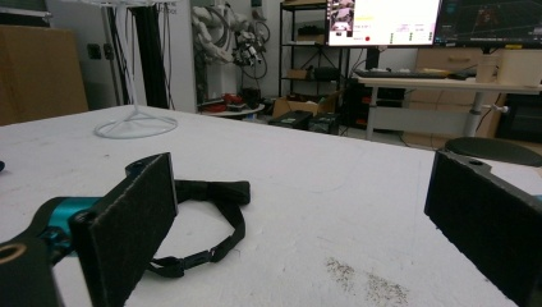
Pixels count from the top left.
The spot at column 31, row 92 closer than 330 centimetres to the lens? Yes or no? Yes.
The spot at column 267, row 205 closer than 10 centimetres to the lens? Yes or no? No.
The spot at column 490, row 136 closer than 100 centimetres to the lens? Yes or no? No.
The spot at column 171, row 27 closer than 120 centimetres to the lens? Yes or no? No.
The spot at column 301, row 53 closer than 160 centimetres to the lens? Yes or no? No.
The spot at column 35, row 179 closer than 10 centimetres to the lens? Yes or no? No.
